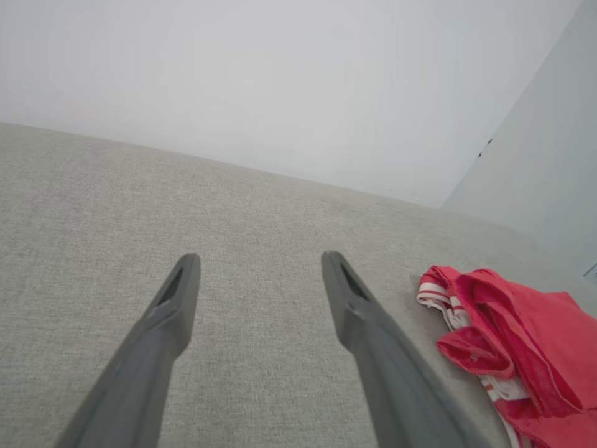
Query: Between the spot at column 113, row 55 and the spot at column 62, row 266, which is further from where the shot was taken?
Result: the spot at column 113, row 55
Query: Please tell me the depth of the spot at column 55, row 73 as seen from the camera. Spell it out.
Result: four hundred twenty-eight millimetres
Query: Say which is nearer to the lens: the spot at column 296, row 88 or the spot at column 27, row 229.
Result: the spot at column 27, row 229
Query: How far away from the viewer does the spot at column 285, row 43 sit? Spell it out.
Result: five hundred six millimetres
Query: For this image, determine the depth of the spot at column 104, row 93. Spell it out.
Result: four hundred sixty-seven millimetres
